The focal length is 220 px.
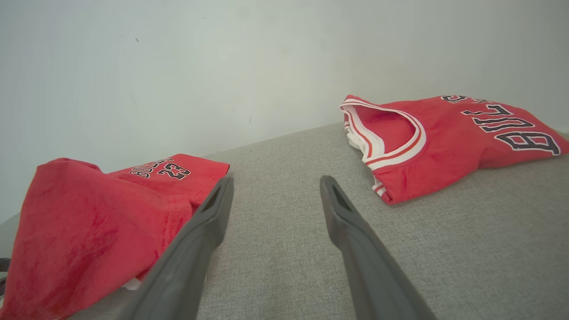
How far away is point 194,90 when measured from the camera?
511 millimetres

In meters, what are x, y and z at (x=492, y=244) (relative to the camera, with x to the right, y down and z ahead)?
(0.151, 0.063, 0.152)

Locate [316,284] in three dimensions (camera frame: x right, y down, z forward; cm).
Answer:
(2.4, 9.4, 16.0)

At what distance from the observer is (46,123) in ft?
1.755

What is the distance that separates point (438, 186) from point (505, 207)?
2.00 inches

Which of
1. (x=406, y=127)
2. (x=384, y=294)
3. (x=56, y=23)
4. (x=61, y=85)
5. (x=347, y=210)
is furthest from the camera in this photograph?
(x=61, y=85)

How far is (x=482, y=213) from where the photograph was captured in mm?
174

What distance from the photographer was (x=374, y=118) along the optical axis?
0.991 feet

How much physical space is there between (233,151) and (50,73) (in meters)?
0.493

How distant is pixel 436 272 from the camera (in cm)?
14.7

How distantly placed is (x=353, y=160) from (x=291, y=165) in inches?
3.16

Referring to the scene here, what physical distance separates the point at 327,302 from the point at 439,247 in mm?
93

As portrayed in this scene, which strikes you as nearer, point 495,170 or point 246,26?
point 495,170

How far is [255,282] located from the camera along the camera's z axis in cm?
17.1

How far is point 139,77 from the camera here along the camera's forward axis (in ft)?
1.612

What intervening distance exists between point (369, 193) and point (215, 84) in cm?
42.8

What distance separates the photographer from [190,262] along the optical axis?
6.4 centimetres

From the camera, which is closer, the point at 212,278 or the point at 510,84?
the point at 212,278

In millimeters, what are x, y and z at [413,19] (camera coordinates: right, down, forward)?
(270, -289, 449)

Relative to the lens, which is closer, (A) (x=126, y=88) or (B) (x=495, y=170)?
(B) (x=495, y=170)

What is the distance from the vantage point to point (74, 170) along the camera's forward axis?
0.541 feet

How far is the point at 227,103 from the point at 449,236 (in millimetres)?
487

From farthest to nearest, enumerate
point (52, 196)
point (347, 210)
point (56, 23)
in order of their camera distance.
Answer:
point (56, 23) > point (52, 196) > point (347, 210)
